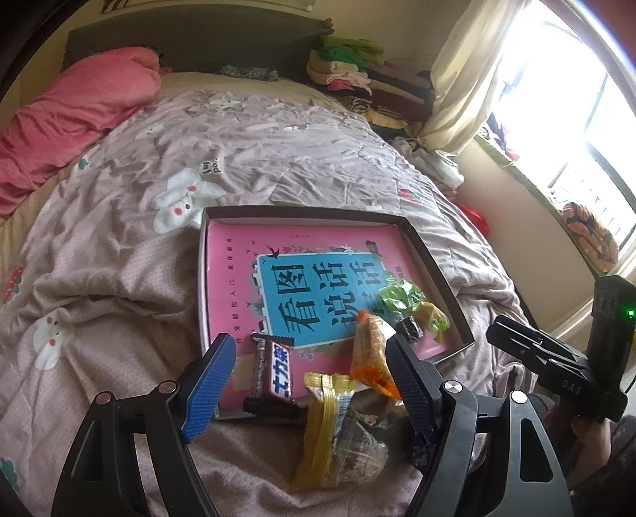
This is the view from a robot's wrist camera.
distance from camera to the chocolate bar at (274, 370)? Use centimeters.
17.7

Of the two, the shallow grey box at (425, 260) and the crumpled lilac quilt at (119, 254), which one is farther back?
shallow grey box

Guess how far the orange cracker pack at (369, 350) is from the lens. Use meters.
0.186

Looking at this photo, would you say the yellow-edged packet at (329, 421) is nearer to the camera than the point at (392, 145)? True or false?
True.

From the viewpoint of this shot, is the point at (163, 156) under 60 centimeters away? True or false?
True.

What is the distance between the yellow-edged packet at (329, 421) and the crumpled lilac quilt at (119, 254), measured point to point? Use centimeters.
25.2

